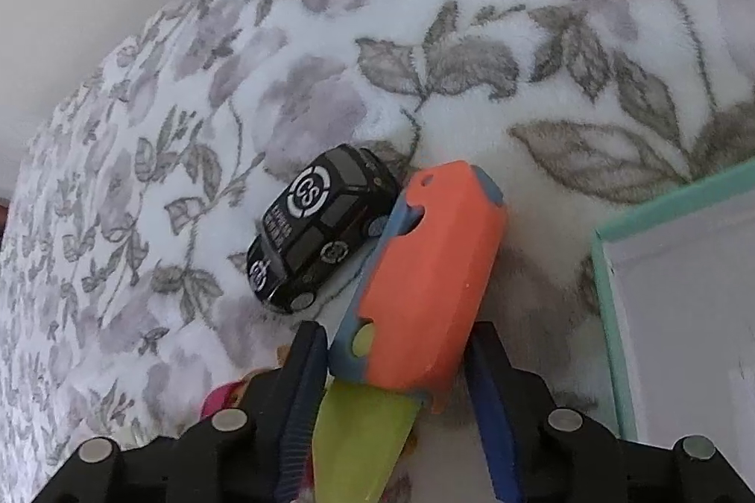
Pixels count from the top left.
The breadth of the black toy car near (320, 236) is about 34 millimetres.
The vector from the black toy car near (320, 236) to the toy knife near (428, 285) has a length of 57 millimetres.
